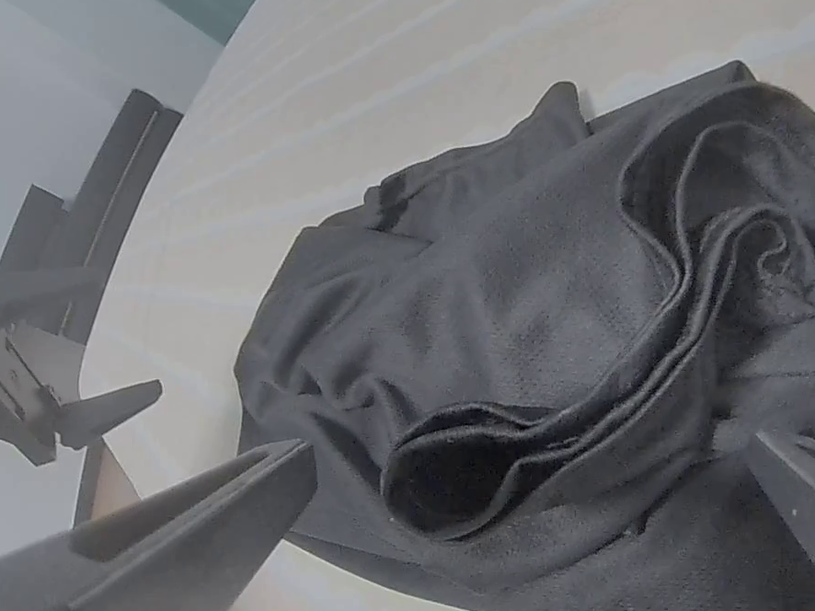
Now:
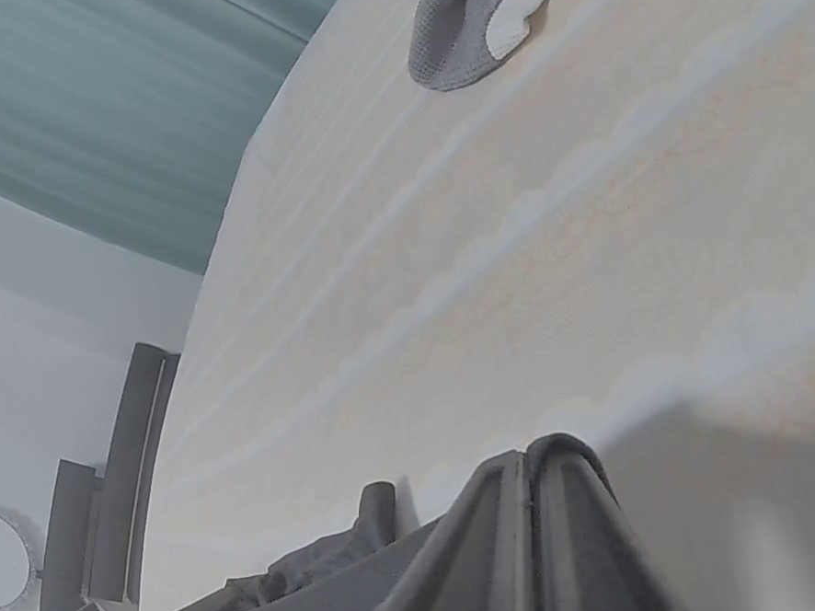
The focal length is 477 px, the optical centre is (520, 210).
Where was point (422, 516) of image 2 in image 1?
[599, 109]
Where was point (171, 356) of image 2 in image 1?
[169, 107]
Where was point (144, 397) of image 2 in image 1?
[127, 143]
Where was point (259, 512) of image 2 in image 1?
[339, 165]
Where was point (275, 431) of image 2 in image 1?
[380, 96]
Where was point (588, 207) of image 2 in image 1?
out of view
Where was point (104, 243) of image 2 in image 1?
out of view
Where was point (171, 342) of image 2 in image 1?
[171, 96]
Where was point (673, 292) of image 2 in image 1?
out of view
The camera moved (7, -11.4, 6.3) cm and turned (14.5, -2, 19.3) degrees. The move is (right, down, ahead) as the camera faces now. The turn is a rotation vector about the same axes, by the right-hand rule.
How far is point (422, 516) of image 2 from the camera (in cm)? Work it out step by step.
Match in image 1: (599, 109)
Lens distortion: too large to triangulate
Depth by eye ≈ 15.2 cm
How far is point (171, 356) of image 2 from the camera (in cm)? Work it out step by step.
Match in image 1: (169, 107)
Lens distortion: too large to triangulate
Depth by eye ≈ 202.6 cm
